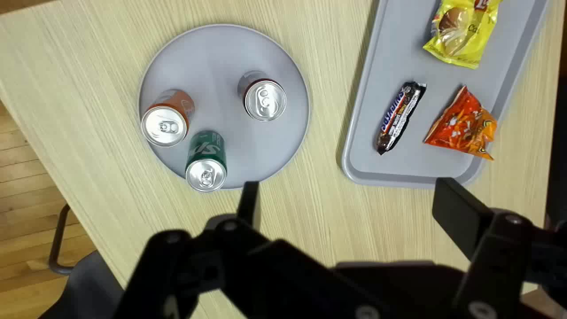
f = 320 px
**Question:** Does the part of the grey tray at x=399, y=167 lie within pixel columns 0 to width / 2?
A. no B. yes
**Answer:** A

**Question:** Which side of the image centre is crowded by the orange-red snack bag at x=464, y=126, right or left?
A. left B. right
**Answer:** B

